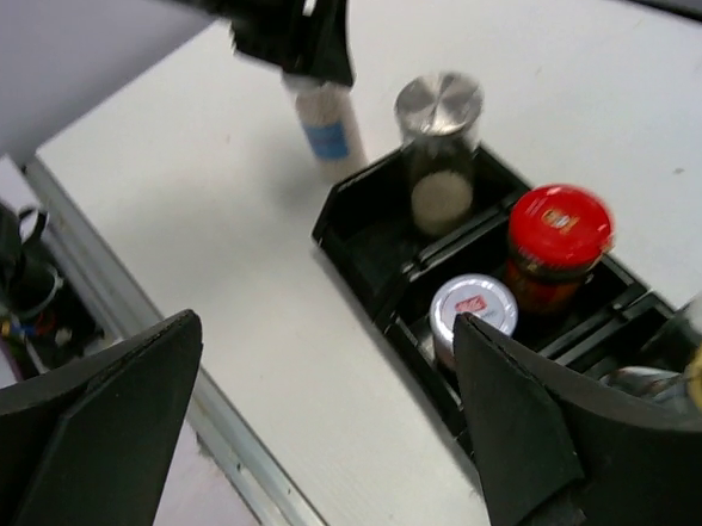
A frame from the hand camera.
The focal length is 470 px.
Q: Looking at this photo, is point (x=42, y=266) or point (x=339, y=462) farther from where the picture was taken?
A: Of the two, point (x=42, y=266) and point (x=339, y=462), the farther is point (x=42, y=266).
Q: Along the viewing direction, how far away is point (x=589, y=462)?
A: Point (x=589, y=462) has a depth from the camera of 6.8 centimeters.
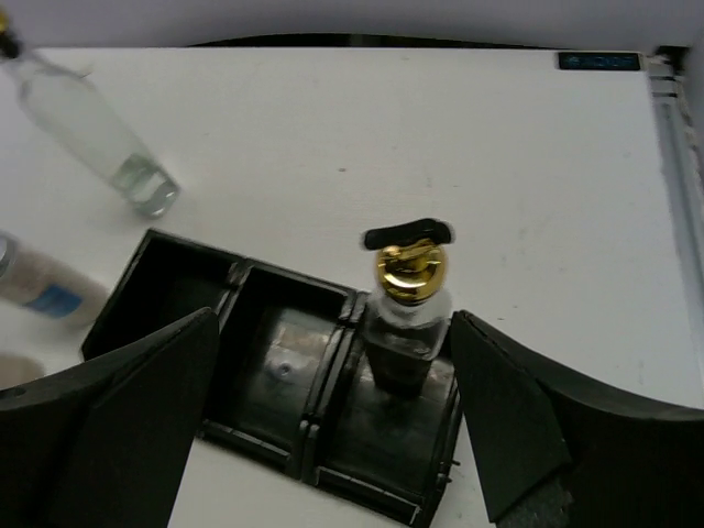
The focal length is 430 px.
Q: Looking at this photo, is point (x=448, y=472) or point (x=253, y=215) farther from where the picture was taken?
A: Of the two, point (x=448, y=472) and point (x=253, y=215), the farther is point (x=253, y=215).
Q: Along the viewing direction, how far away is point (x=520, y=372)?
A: Point (x=520, y=372) has a depth from the camera of 9.0 centimeters.
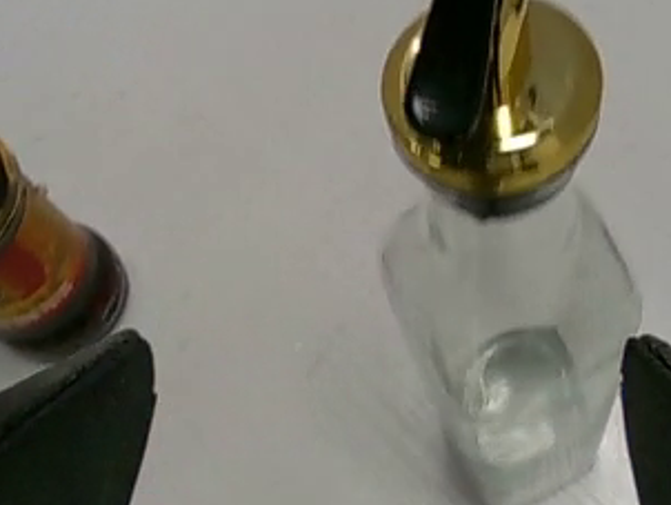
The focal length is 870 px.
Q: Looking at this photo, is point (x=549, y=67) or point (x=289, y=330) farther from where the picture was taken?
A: Of the two, point (x=549, y=67) and point (x=289, y=330), the farther is point (x=289, y=330).
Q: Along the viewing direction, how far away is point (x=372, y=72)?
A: Point (x=372, y=72) has a depth from the camera of 46.1 centimeters.
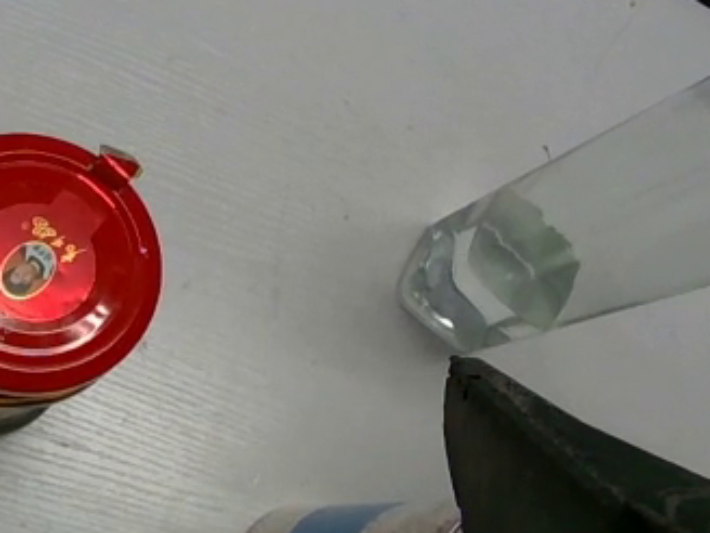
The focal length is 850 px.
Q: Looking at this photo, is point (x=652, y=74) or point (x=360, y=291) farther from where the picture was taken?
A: Of the two, point (x=652, y=74) and point (x=360, y=291), the farther is point (x=652, y=74).
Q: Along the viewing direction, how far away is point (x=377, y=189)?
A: Point (x=377, y=189) has a depth from the camera of 42.5 centimeters.
